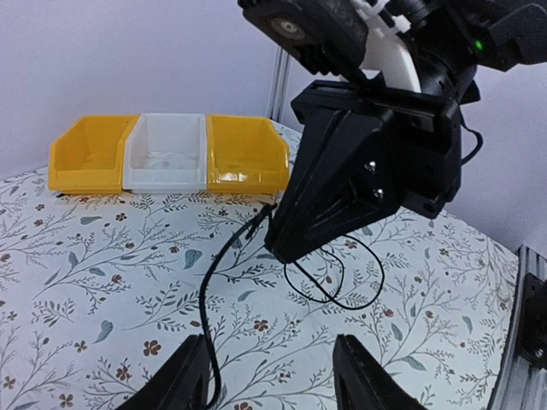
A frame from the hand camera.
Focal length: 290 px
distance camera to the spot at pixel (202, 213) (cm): 39.3
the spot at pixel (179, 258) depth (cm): 31.8
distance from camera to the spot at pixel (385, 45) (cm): 11.7
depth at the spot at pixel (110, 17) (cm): 41.2
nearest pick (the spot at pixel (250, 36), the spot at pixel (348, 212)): spot at pixel (348, 212)
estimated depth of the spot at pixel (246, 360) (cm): 22.9
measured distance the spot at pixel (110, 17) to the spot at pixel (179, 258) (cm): 46.1
